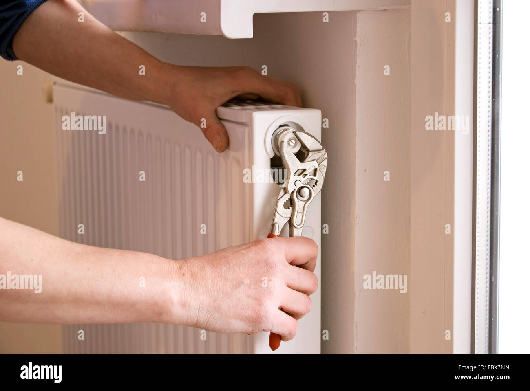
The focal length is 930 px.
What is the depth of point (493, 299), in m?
0.80
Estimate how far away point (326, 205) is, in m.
0.88
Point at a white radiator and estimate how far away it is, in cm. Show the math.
Pixel: (171, 203)
Edges: (65, 82), (277, 352)
Apparent span = √((277 − 65)² + (352 − 82)²) = 343 px
Real span ≈ 36.0 cm
Distance = focal length × real span / apparent span = 930 × 36.0 / 343 = 97.6 cm
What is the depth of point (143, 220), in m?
1.02
